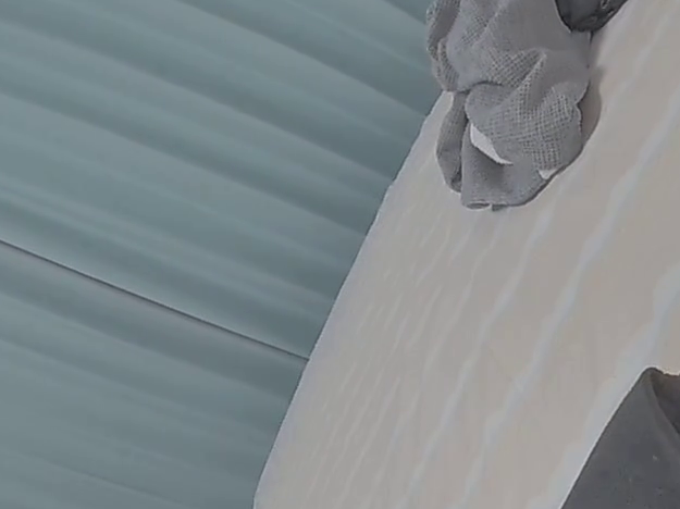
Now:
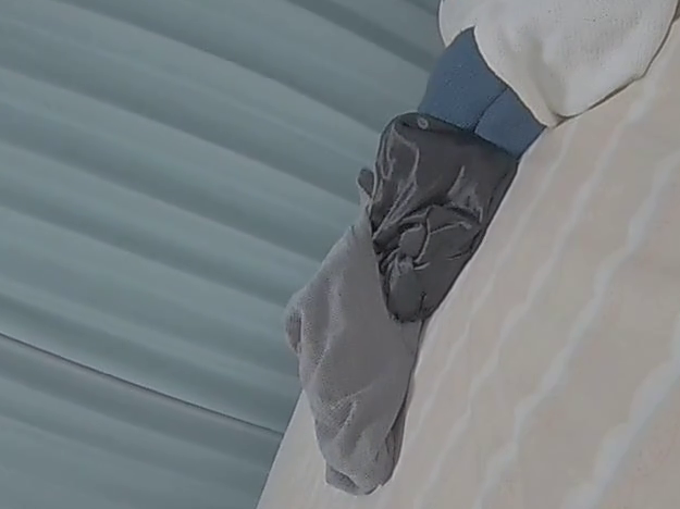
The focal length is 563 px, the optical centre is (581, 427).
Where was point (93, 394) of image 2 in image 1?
[100, 312]
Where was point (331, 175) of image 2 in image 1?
[377, 73]
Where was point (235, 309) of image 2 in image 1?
[264, 216]
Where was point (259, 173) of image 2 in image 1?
[300, 67]
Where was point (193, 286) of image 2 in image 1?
[219, 190]
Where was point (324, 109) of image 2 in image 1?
[375, 3]
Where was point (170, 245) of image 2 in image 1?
[198, 143]
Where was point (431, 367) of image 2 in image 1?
[638, 28]
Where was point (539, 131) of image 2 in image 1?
out of view
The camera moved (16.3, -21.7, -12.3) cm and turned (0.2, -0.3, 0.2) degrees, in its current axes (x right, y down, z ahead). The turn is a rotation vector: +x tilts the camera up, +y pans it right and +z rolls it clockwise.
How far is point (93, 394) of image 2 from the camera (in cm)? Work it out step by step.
In image 1: (100, 312)
Lens distortion: too large to triangulate
Depth by eye ≈ 142.8 cm
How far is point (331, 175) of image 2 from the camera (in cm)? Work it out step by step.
In image 1: (377, 73)
Lens distortion: too large to triangulate
Depth by eye ≈ 138.4 cm
